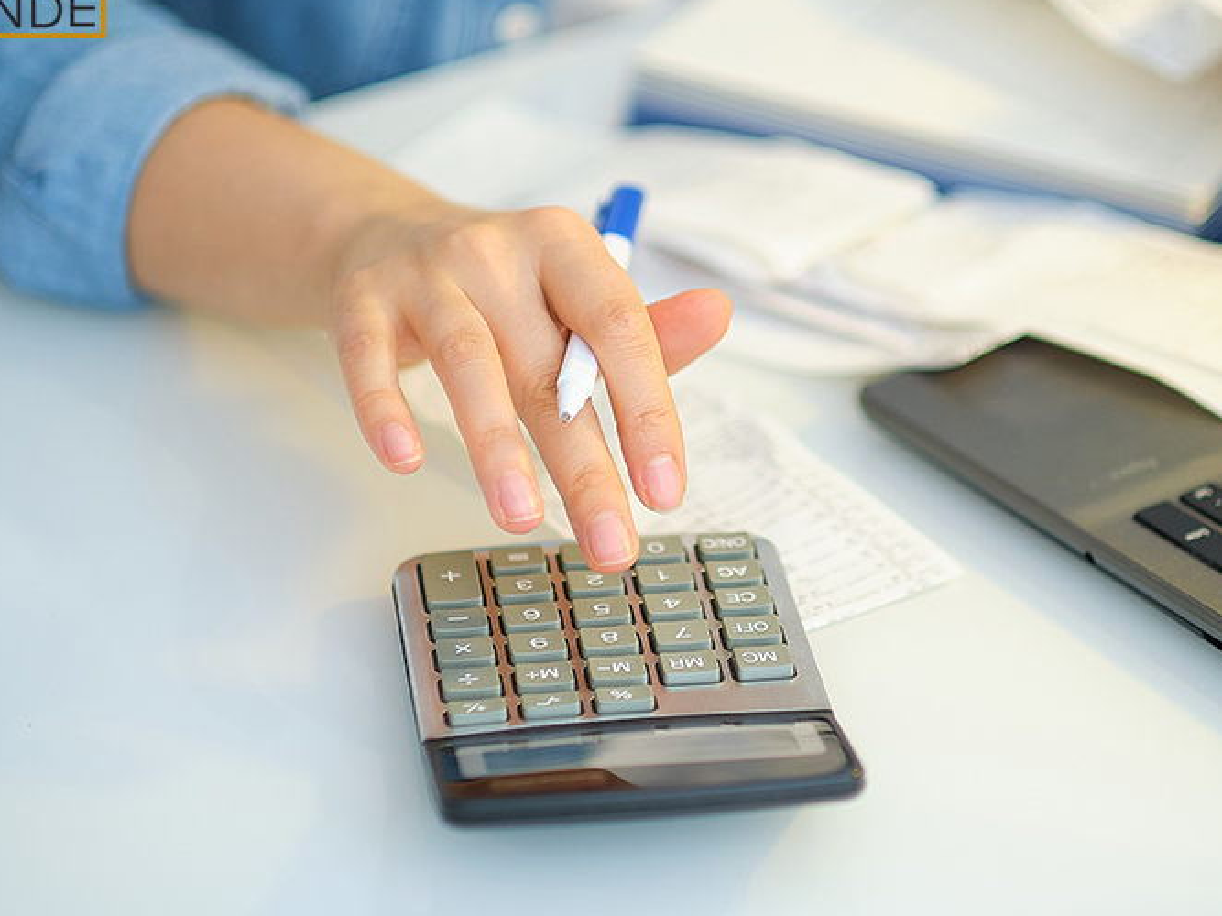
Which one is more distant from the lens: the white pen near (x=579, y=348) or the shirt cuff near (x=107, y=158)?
shirt cuff

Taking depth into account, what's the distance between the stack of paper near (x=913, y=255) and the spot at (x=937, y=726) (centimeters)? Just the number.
22.8

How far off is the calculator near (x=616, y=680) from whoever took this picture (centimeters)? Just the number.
54.9

